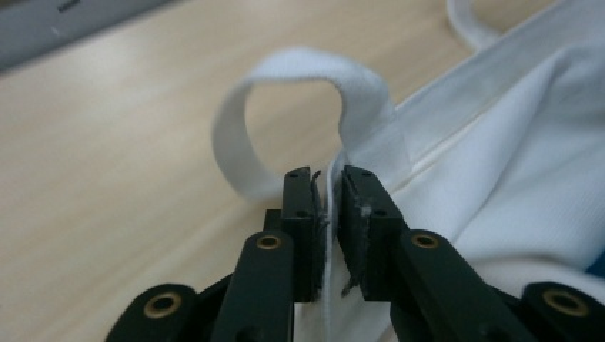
Q1. Please tell me the depth of the point at [110, 262] as seen from the camera.
A1. 15.3 centimetres

Q2. How much farther than the point at [427, 240] is the point at [44, 163] from the camera?
A2. 12.3 centimetres

Q3. Depth reading at the point at [504, 262]?
A3. 12.7 centimetres

Q4. How far does the point at [216, 211] lie from the point of view of this shot?
A4. 16.4 centimetres

Q5. Given the point at [119, 52] and the point at [358, 268], return the one farther from the camera.
A5. the point at [119, 52]

Q6. How far from the point at [427, 240] is the point at [216, 211]?
A6. 11.9 centimetres

